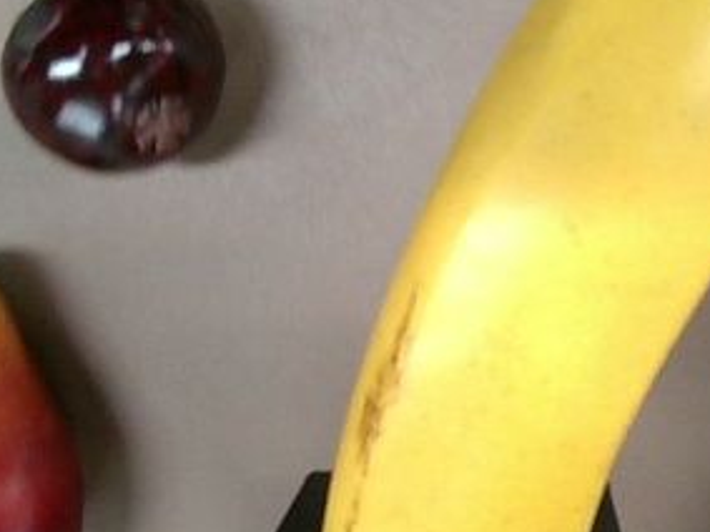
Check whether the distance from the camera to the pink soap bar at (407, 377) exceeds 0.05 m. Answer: No pink soap bar in this image
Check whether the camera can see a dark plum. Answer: Yes
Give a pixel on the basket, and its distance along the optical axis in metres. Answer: No basket visible
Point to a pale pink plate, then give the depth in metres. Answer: Not visible
